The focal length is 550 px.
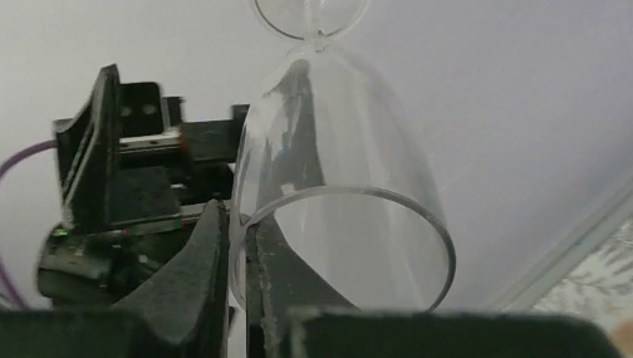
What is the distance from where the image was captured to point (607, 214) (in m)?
0.763

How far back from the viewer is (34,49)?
61.6 cm

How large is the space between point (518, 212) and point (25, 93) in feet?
2.238

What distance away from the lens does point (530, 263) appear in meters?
0.828

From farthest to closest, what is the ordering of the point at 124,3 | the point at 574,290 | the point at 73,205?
the point at 574,290
the point at 124,3
the point at 73,205

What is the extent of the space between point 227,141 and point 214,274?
10.46 inches

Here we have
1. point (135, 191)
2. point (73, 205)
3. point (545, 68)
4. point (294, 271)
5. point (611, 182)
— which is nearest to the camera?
point (294, 271)

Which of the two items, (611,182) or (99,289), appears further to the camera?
(611,182)

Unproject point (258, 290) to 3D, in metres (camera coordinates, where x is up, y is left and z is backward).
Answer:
(-0.018, 0.010, -0.089)

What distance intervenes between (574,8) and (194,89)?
500 millimetres

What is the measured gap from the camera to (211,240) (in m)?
0.108

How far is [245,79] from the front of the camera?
679 millimetres

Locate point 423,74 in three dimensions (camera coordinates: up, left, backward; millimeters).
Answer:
(136, -136, -722)

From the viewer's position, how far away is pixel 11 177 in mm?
654

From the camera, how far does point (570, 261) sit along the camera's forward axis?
0.744 m

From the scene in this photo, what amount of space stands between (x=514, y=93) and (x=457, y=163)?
0.385 feet

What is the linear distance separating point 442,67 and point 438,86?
0.97 inches

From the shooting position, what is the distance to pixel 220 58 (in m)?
0.665

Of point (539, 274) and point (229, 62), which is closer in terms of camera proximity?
point (229, 62)

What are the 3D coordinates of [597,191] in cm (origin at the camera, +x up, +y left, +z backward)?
(-1.6, -38.9, -82.2)

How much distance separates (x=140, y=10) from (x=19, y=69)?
0.167m

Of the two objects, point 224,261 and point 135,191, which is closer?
point 224,261

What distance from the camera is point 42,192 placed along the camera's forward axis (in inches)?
26.24
